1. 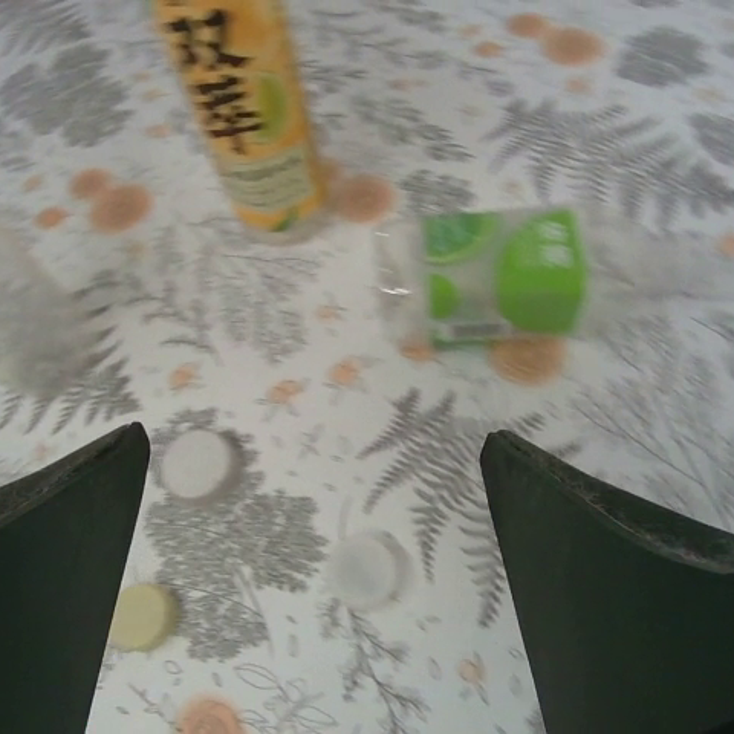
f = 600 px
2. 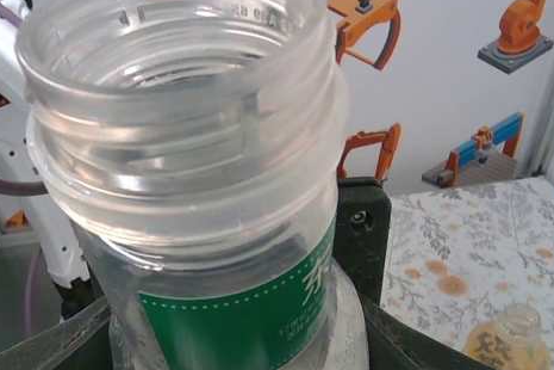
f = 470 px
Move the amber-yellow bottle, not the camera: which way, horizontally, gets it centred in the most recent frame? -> left
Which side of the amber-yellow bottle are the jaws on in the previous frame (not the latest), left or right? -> right
